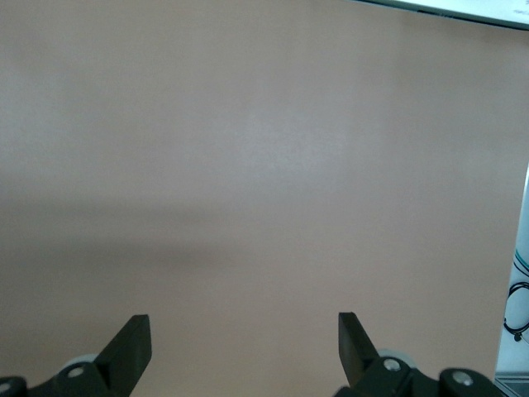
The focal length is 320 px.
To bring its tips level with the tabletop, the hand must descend 46.5cm.
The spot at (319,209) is 0.0cm above the tabletop.
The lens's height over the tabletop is 62.3cm.
